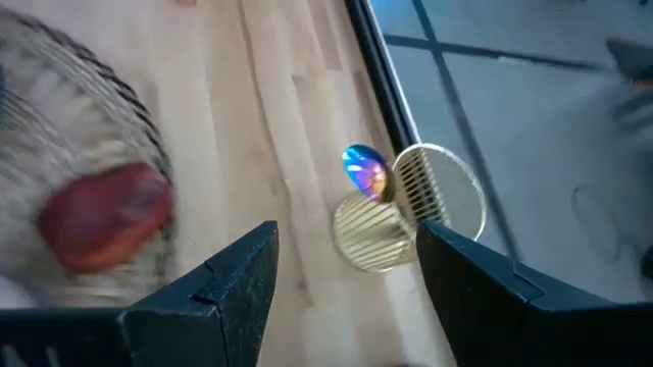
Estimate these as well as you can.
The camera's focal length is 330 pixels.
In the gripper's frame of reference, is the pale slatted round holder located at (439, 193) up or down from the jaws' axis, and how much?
Down: 4 centimetres.

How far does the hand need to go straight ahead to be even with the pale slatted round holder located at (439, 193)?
About 14 centimetres.

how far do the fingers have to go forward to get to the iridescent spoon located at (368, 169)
About 9 centimetres.

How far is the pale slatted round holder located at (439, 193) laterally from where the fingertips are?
Right: 8 centimetres.

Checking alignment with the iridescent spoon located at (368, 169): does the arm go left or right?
Right.

